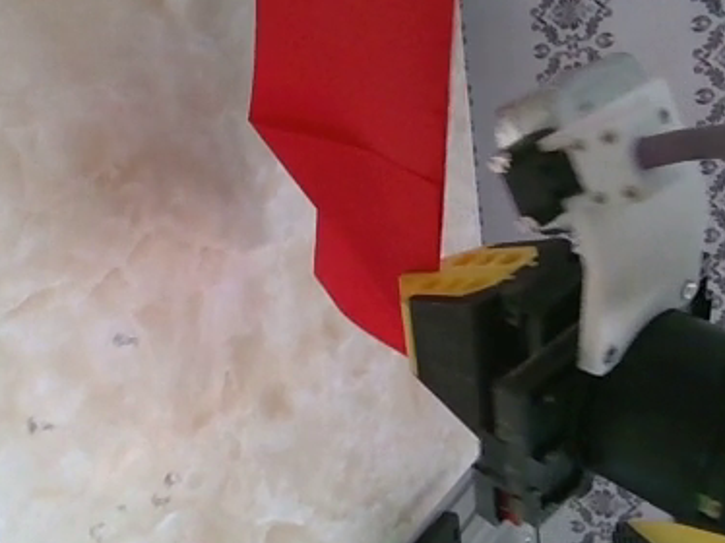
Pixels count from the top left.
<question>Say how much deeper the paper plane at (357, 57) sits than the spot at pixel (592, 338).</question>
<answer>56 mm</answer>
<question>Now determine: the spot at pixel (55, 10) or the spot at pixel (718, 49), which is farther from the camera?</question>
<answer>The spot at pixel (718, 49)</answer>
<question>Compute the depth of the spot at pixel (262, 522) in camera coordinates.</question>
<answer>402 mm</answer>
